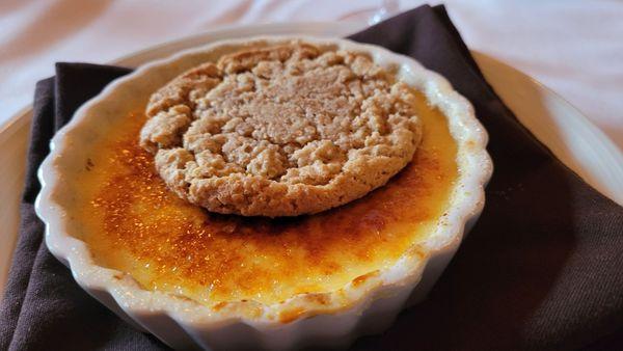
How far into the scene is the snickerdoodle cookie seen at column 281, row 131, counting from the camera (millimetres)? 239 millimetres.
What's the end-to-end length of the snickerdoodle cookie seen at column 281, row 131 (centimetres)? 7.7 centimetres.
